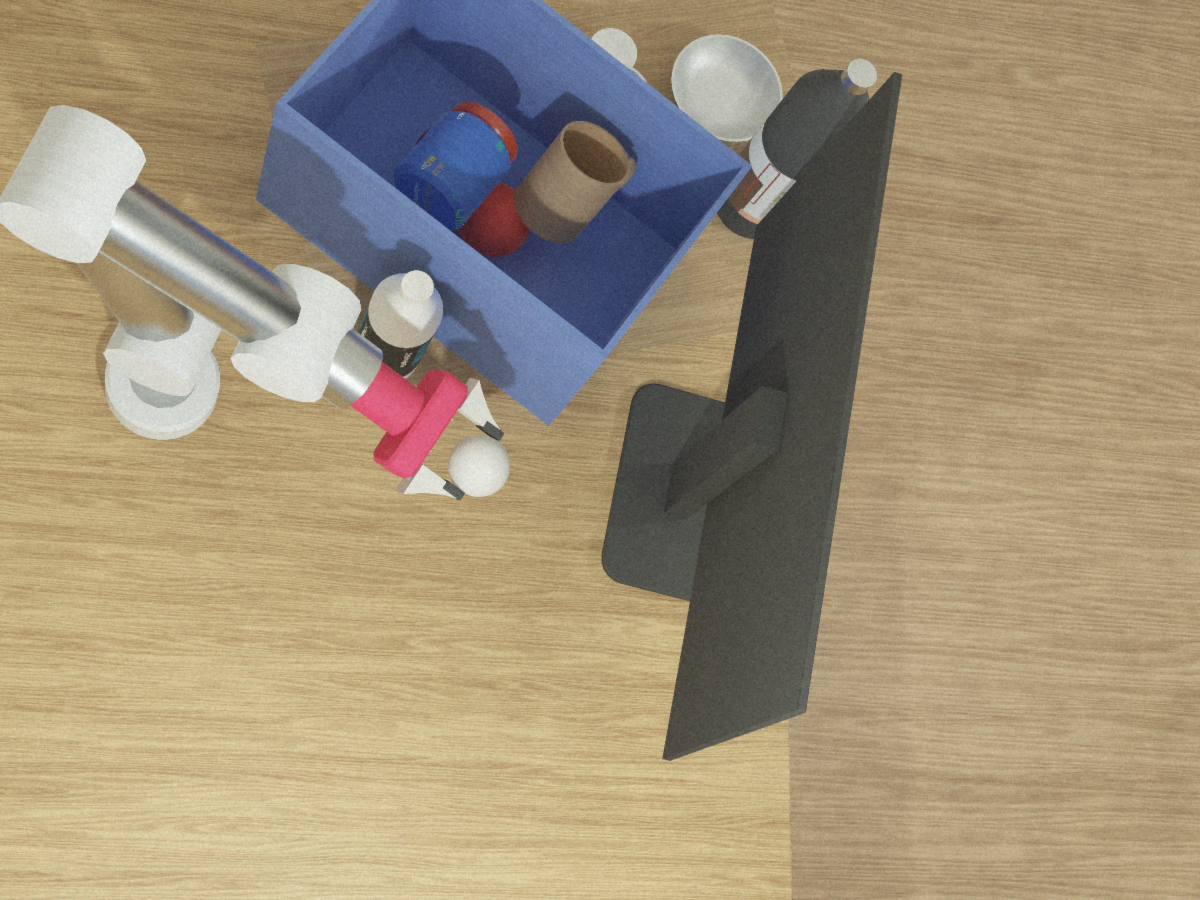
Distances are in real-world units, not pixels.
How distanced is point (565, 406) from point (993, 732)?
1.074 m

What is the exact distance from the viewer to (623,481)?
185.1 cm

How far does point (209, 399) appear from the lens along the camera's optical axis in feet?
5.690

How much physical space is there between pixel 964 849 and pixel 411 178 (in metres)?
1.363

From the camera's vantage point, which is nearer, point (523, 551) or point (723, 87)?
point (523, 551)

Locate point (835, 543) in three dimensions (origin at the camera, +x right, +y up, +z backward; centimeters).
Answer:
(34.6, -13.7, -263.6)

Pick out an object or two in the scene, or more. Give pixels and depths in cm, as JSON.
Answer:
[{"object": "mug", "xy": [565, 189], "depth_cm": 177.0}]

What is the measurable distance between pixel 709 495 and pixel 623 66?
16.81 inches

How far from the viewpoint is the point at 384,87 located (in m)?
1.907

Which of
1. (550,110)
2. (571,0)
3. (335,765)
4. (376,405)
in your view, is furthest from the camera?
(571,0)

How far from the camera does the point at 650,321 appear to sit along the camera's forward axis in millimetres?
1919

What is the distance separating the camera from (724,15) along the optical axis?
2.047 metres

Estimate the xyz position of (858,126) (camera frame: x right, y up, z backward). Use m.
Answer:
(0.236, 0.295, -1.634)

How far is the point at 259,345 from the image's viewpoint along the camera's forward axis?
1.498 m

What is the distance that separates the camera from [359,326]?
183.1 cm

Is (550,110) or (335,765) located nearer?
(335,765)

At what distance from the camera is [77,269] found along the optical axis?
1.770 metres

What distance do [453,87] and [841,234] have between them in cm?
53.6
